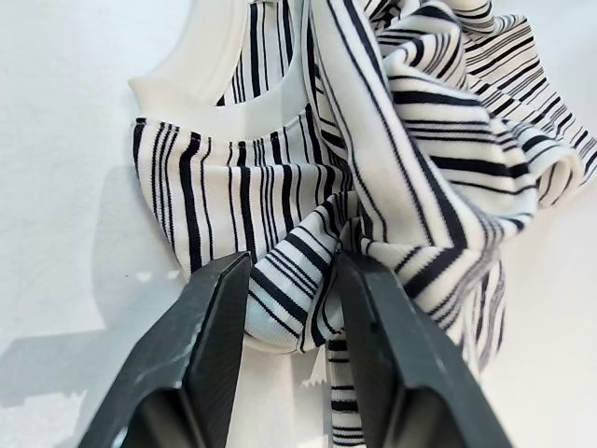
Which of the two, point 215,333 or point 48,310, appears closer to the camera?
point 215,333

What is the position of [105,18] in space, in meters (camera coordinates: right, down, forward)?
(-0.087, -0.101, 0.127)

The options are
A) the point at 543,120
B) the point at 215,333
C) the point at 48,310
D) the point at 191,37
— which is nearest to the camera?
the point at 215,333

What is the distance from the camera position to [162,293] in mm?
99

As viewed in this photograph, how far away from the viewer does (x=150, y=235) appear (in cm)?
10.3

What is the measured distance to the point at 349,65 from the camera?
0.091 metres

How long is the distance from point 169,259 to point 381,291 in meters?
0.075

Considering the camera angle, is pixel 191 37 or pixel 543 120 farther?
pixel 543 120

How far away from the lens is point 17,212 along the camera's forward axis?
9.2cm

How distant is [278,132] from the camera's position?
13.3 cm

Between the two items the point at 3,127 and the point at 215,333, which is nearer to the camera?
the point at 215,333

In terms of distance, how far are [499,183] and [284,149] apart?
84 millimetres

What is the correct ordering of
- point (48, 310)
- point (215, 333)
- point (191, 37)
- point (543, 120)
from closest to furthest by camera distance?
point (215, 333) → point (48, 310) → point (191, 37) → point (543, 120)

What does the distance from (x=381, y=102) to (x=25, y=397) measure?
0.444ft

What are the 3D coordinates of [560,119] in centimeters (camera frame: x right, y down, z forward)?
(19.6, -9.1, 20.8)

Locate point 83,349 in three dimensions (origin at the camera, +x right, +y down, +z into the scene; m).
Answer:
(-0.066, 0.034, 0.088)

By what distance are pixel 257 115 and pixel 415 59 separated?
6.9 cm

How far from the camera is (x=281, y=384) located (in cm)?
10.4

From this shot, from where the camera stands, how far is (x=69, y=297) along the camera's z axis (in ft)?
0.297

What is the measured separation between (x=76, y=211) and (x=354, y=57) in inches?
4.19

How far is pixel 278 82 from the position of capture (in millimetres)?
143

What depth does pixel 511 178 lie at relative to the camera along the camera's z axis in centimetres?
9.7
